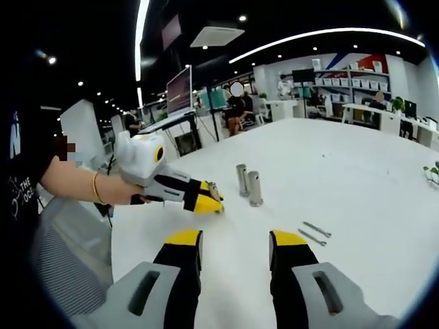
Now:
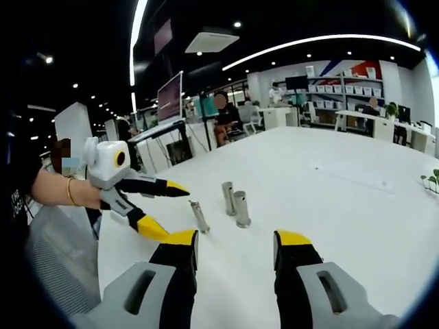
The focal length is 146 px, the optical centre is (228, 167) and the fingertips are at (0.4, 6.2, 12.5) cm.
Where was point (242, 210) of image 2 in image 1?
[255, 190]
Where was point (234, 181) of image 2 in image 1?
[246, 164]
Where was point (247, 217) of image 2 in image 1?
[260, 197]
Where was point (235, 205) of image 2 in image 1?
[249, 185]
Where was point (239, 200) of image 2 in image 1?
[253, 179]
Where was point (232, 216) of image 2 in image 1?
[245, 197]
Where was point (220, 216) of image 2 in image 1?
[234, 196]
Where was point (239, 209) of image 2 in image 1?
[253, 188]
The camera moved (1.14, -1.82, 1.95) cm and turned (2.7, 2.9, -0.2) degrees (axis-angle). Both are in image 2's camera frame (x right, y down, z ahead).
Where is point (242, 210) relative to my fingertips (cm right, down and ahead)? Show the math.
Same point in image 1: (255, 190)
Lens distortion: too large to triangulate
Estimated depth ≈ 22.2 cm
Right of the camera ≈ 2.2 cm
Down from the camera ≈ 6.8 cm
From the fingertips = (right, down, depth) − fingertips = (2.2, 6.8, 22.2) − (0.4, 6.2, 12.5) = (1.8, 0.6, 9.7) cm
Is that point where the fingertips would close? no
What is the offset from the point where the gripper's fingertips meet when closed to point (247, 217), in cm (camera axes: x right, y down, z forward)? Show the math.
Same point in image 1: (260, 197)
Lens distortion: too large to triangulate
Estimated depth ≈ 23.4 cm
Right of the camera ≈ 3.2 cm
Down from the camera ≈ 8.5 cm
From the fingertips = (right, down, depth) − fingertips = (3.2, 8.5, 23.4) − (0.4, 6.2, 12.5) = (2.8, 2.3, 10.9) cm
Is that point where the fingertips would close? no
